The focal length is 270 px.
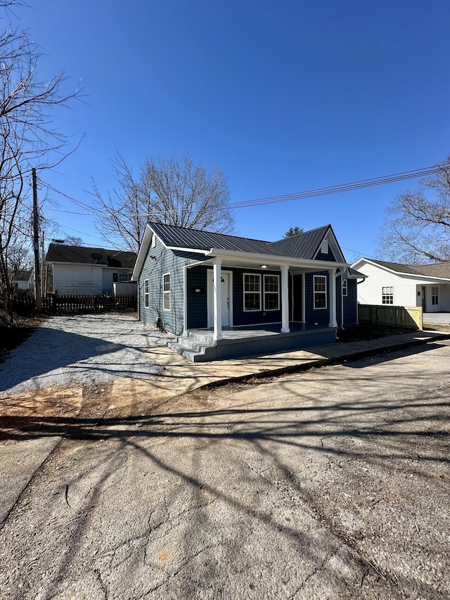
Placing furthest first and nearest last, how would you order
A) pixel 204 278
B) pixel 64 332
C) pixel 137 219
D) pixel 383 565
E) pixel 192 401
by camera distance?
1. pixel 137 219
2. pixel 64 332
3. pixel 204 278
4. pixel 192 401
5. pixel 383 565

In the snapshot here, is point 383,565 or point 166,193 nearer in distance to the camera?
point 383,565

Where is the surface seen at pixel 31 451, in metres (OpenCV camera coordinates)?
(-2.23, 1.75, 3.08)

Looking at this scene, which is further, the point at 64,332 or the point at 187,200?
the point at 187,200

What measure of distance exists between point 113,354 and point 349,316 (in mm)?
12467

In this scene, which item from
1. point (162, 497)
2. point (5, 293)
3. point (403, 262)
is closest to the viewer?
point (162, 497)

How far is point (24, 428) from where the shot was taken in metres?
3.65

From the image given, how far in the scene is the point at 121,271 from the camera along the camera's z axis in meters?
26.1

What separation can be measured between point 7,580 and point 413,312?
56.1 ft

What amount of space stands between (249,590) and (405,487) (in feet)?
5.53

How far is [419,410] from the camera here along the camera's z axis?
4016 millimetres

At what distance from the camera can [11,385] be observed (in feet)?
17.2

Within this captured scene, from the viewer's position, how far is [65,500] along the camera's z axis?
7.50 feet

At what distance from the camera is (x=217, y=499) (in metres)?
2.24

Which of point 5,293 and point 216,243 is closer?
point 216,243

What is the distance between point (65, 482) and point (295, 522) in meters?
2.11

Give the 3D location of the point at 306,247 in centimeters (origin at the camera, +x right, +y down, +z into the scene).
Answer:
(382, -243, 1245)

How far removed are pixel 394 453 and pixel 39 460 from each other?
3838 mm

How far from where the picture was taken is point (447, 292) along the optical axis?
2116cm

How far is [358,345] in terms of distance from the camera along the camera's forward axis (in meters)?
9.45

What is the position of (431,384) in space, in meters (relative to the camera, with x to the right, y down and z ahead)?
(4.09, 1.67, 5.29)

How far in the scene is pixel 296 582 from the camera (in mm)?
1524

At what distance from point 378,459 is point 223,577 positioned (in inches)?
78.3
